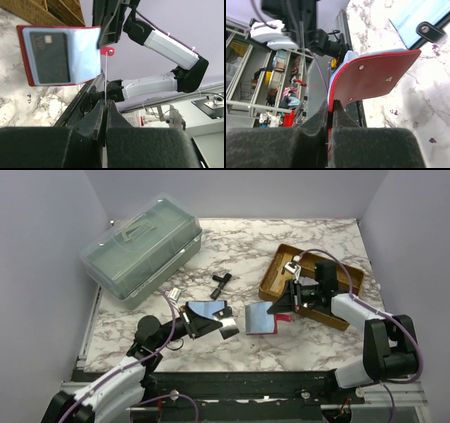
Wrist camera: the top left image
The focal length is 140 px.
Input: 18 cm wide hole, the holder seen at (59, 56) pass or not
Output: Yes
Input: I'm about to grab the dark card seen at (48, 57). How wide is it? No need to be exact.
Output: 5 cm
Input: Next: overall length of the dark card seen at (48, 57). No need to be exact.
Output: 8 cm
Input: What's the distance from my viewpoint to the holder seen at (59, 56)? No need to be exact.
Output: 22 cm
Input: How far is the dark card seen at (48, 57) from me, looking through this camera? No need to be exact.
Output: 22 cm
